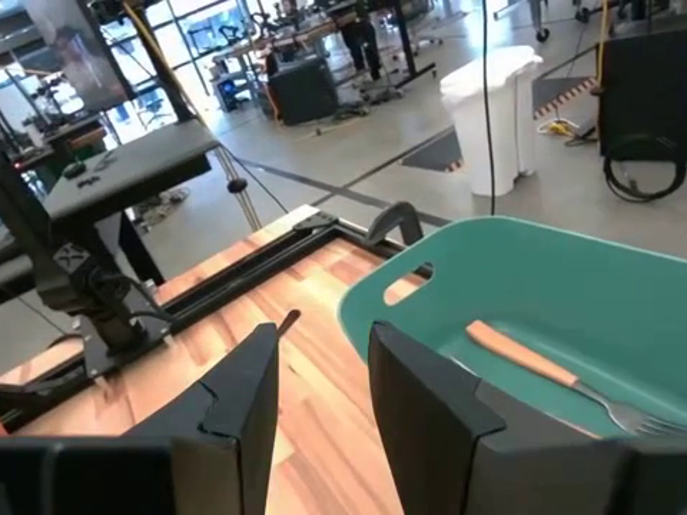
**Question:** L/R offset to the fork seen at (641,424) from the tips in cm?
**Answer:** right 24.9 cm

**Question:** Estimate how much forward motion is left before the fingertips draw even with the fork seen at (641,424). Report lengths in cm.
**Answer:** 17.6 cm

